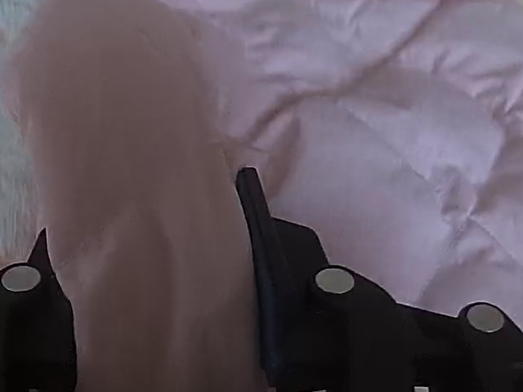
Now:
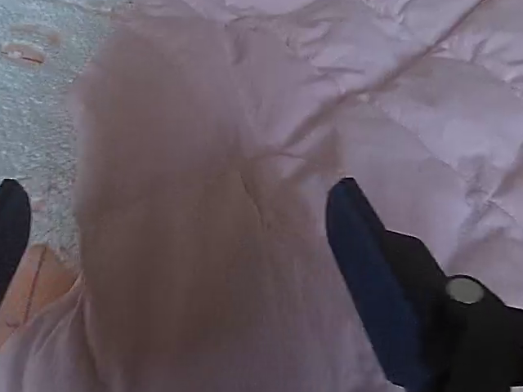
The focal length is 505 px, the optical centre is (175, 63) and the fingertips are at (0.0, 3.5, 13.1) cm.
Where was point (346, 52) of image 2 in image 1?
[297, 61]
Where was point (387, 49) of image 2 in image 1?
[341, 59]
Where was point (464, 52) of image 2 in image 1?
[424, 64]
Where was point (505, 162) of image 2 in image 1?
[479, 179]
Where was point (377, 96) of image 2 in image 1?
[340, 98]
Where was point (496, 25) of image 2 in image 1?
[457, 34]
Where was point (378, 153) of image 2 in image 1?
[346, 157]
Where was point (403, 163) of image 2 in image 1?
[373, 171]
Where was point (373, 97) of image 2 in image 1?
[334, 99]
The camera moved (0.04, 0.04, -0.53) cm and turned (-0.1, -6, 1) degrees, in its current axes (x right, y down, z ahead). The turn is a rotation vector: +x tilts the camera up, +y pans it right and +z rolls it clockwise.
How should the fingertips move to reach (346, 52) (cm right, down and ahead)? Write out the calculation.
In image 1: (297, 61)
Lens distortion: too large to triangulate
Estimated depth ~ 21.9 cm
Right of the camera ~ 7.7 cm
Down from the camera ~ -0.5 cm
From the fingertips = (right, down, depth) - fingertips = (7.7, -0.5, 21.9) - (0.0, 3.5, 13.1) = (7.7, -4.0, 8.8) cm
Between the fingers? no
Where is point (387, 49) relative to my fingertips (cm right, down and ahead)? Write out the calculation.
In image 1: (341, 59)
Lens distortion: too large to triangulate
Estimated depth ~ 22.2 cm
Right of the camera ~ 10.0 cm
Down from the camera ~ -0.7 cm
From the fingertips = (right, down, depth) - fingertips = (10.0, -0.7, 22.2) - (0.0, 3.5, 13.1) = (10.0, -4.2, 9.1) cm
Between the fingers? no
